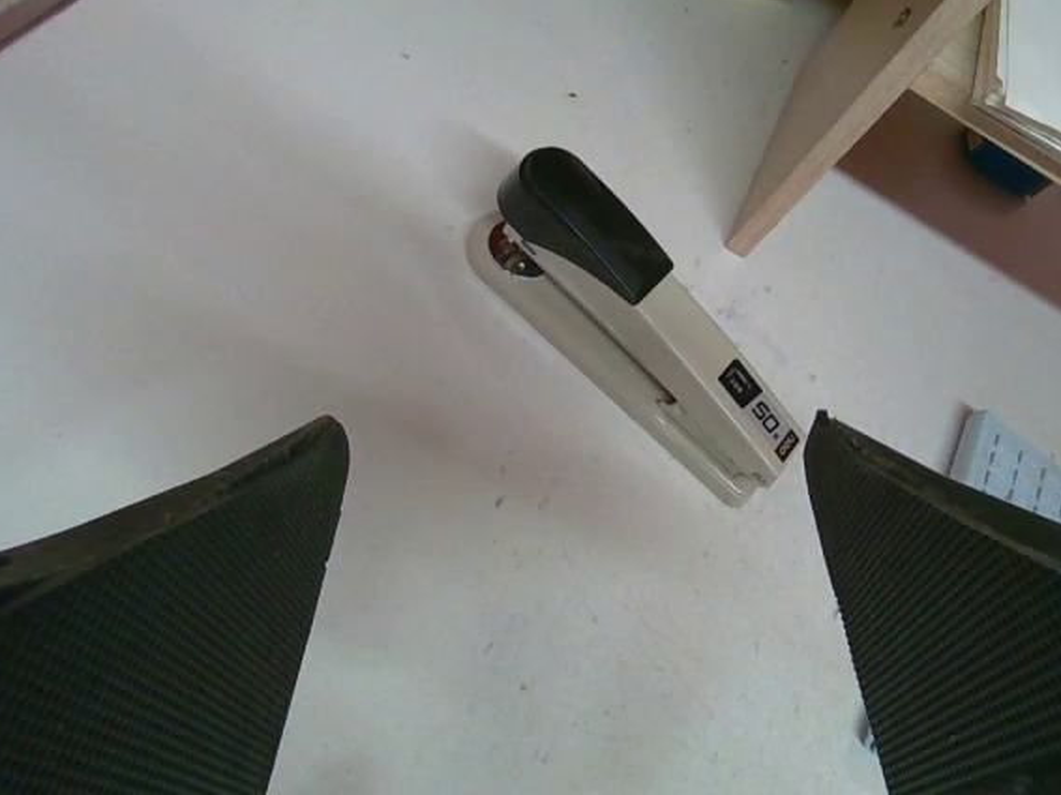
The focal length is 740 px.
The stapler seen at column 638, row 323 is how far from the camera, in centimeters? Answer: 25.7 centimeters
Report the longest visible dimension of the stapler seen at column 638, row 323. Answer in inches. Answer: 5.6 inches
